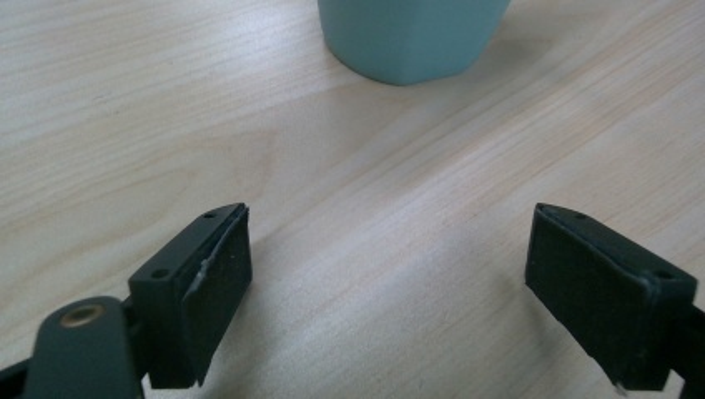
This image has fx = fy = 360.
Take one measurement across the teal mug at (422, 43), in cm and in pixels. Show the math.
True size ≈ 6.2 cm
Edges: (326, 43), (486, 43)
Size in the image = 486 - 326 = 160 px
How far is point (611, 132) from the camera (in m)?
0.139
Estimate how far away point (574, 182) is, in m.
0.127
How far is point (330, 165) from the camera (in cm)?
12.5
